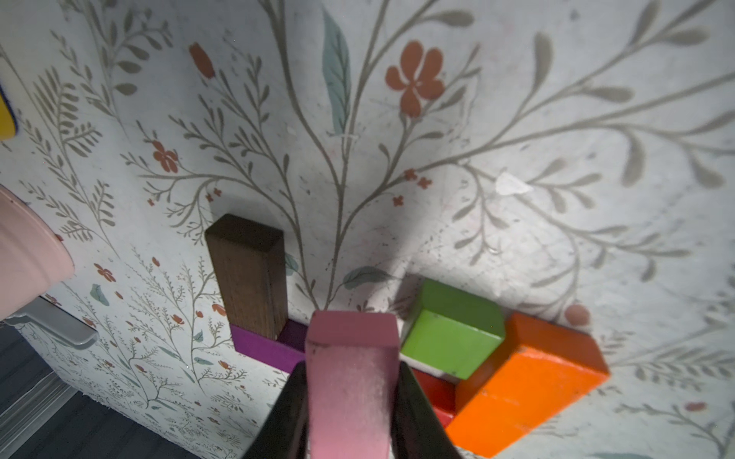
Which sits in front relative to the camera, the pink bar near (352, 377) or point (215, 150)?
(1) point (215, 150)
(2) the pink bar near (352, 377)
(2) the pink bar near (352, 377)
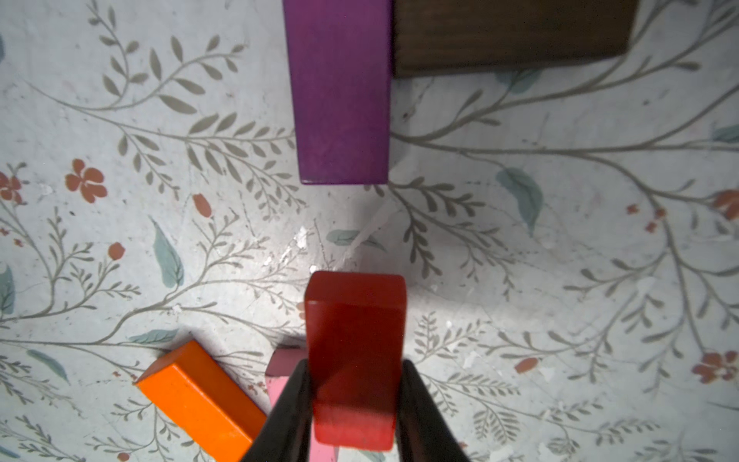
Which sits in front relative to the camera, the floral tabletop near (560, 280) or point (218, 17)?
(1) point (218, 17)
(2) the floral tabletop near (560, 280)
(1) point (218, 17)
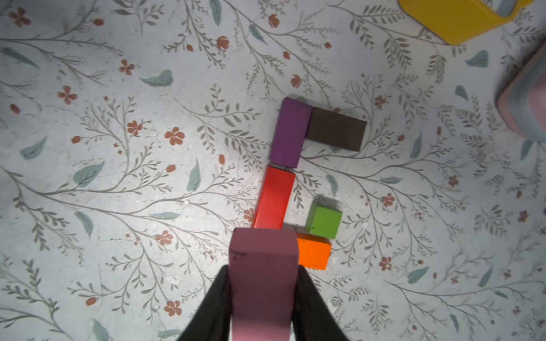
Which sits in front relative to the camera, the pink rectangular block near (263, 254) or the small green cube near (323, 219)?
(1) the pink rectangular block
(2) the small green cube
(1) the pink rectangular block
